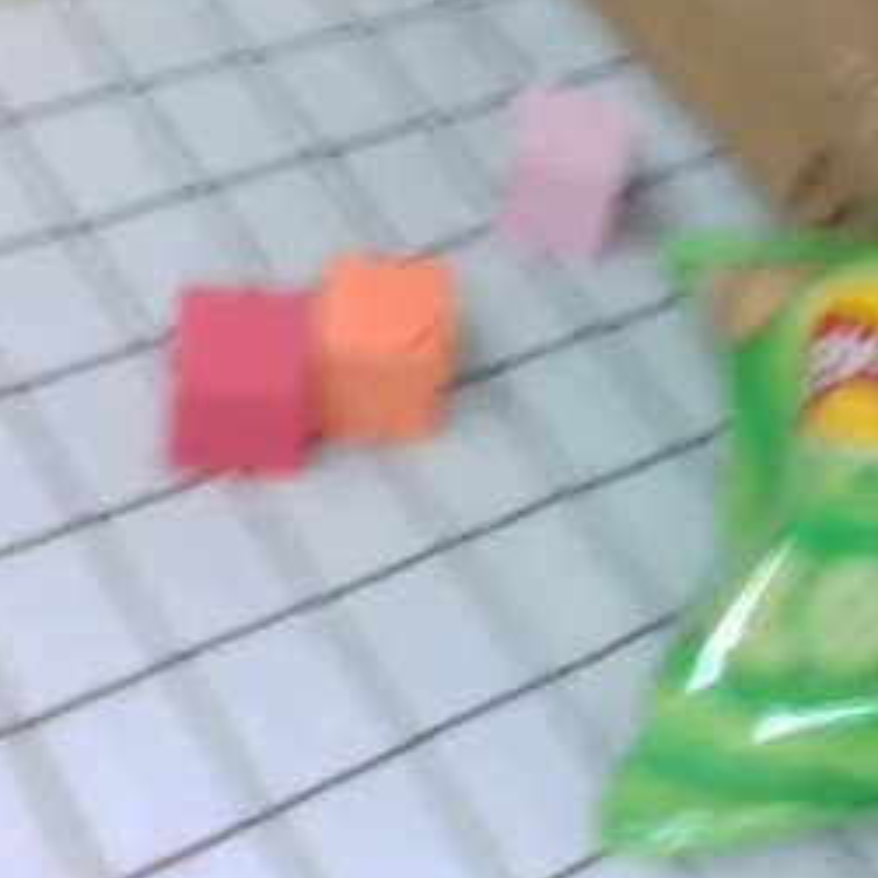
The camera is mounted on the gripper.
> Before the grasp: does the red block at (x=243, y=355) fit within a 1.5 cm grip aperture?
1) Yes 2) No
2)
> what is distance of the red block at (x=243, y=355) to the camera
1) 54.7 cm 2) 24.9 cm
1)
